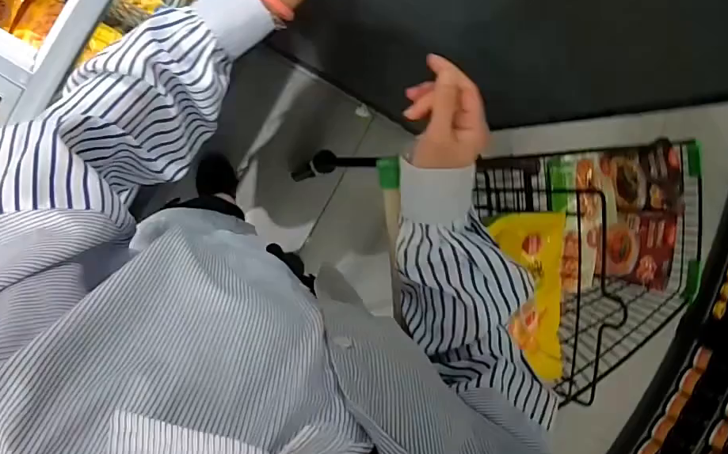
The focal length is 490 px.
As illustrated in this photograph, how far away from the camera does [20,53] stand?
1.466 ft

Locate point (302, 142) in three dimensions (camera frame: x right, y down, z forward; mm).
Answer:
(-178, -245, 1391)

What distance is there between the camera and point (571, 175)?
1.129m

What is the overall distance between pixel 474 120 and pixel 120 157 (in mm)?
298

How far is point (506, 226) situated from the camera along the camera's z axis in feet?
2.448

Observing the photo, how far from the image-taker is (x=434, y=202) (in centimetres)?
40.5

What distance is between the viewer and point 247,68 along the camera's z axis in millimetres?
1346

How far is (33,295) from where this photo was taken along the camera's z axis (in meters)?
0.202

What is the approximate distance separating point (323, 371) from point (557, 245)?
0.568 metres

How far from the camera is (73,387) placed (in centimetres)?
16.9

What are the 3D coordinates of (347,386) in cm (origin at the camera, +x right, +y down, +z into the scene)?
(-0.4, 9.0, 26.6)

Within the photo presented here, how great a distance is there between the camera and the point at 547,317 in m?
0.751

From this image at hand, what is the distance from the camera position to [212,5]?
14.06 inches

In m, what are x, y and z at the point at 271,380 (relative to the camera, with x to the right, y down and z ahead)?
(-0.042, 0.077, 0.233)
